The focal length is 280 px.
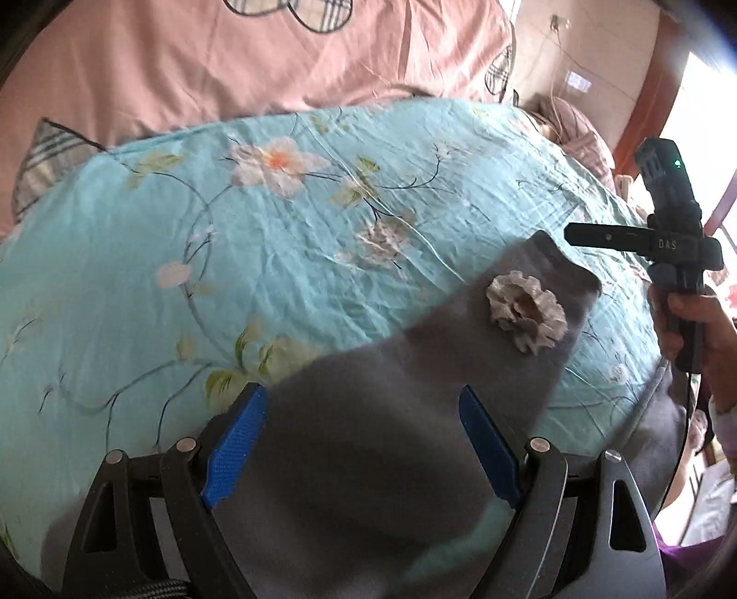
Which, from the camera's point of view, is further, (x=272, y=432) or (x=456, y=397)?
(x=456, y=397)

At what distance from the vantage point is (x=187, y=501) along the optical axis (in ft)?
0.151

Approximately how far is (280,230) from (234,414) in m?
0.190

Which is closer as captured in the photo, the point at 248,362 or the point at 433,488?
the point at 433,488

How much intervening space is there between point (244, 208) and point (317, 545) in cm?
27.8

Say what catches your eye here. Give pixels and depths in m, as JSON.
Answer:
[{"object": "white fabric flower", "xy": [525, 313], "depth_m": 0.200}, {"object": "light blue floral bedspread", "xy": [276, 258], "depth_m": 0.225}]

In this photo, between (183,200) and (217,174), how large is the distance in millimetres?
49

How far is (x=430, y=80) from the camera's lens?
40.3 centimetres

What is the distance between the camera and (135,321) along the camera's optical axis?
0.562 feet

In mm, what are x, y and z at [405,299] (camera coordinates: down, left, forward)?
(-7, -33, 220)

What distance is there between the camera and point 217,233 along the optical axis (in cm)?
22.8

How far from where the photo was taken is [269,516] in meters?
0.122

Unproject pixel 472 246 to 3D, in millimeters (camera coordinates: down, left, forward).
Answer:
(-59, -105, 252)

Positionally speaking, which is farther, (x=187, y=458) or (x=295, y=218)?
(x=295, y=218)

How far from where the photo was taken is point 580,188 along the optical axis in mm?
368

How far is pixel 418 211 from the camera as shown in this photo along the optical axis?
268 millimetres

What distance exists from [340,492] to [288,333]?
0.365 feet

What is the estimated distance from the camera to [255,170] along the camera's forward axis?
0.887 ft
